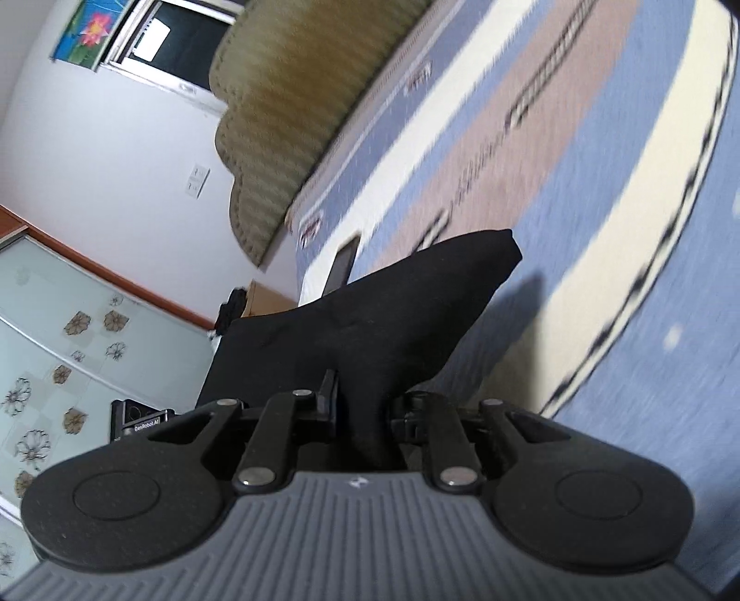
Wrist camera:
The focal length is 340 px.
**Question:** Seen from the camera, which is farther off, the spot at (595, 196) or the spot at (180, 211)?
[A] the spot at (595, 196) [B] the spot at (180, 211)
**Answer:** B

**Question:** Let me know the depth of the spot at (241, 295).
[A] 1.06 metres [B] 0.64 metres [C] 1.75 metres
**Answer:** C

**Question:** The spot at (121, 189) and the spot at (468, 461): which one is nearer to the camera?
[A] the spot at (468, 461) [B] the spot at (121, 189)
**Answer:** A

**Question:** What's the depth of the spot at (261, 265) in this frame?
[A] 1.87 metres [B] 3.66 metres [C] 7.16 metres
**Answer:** A

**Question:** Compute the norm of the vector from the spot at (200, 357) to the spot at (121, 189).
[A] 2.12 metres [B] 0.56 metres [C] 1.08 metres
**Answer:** C

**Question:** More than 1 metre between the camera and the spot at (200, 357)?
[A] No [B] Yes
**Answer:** B

